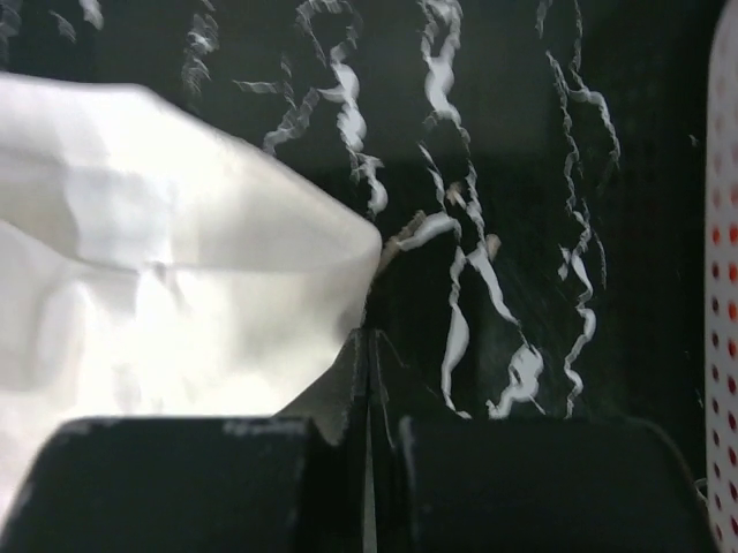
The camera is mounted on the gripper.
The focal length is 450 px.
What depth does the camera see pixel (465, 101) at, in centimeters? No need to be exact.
16 cm
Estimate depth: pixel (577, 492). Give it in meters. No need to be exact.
0.03 m
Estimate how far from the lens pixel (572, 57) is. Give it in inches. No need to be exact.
6 in
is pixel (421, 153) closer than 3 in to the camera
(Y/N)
N
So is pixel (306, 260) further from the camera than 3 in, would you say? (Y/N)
Y
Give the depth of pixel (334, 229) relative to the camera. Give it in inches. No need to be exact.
6 in
